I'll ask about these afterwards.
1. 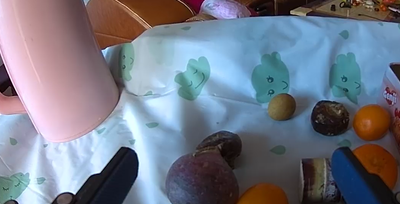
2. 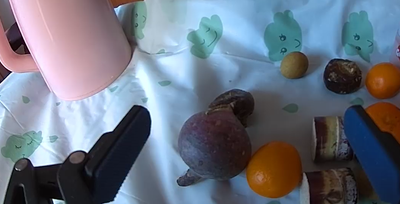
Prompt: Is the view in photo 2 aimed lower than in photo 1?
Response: Yes

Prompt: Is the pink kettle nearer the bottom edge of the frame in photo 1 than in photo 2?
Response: Yes

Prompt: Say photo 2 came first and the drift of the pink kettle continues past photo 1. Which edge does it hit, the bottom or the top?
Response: The bottom

